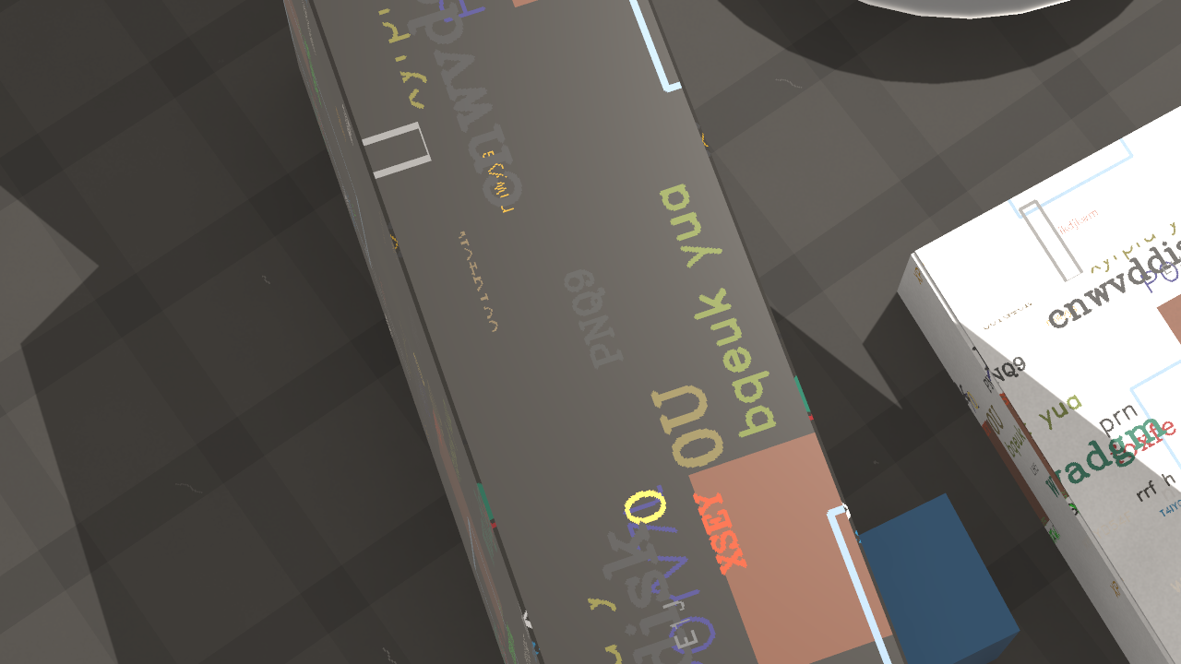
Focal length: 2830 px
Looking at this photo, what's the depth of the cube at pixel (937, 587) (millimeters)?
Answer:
633 mm
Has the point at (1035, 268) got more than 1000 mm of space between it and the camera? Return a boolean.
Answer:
false
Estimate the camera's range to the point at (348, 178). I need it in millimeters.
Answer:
632 mm
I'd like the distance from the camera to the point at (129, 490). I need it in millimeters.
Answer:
674 mm
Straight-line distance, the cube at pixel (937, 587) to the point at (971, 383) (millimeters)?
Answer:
60 mm
